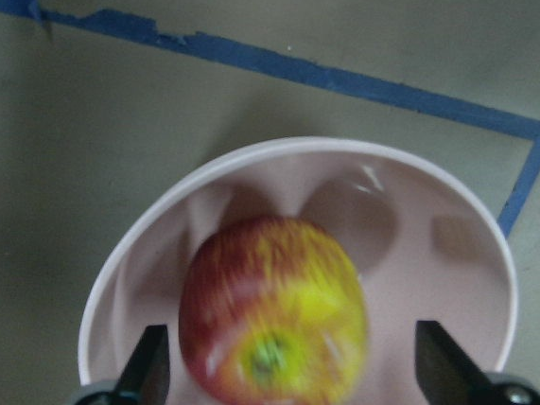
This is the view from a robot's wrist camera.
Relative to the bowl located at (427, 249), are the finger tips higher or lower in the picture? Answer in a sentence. In the picture, the finger tips appear lower than the bowl located at (427, 249).
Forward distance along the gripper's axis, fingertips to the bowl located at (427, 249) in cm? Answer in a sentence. Projected onto the approach axis, the distance from the fingertips to the bowl comes to 3.0 centimeters.
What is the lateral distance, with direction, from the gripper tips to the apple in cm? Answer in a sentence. The lateral shift required before the jaws line up with the apple is 0.6 centimeters left.
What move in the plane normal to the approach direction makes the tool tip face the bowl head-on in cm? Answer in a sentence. To point right at the bowl, I need to shift 6.2 centimeters right and 2.5 centimeters up.
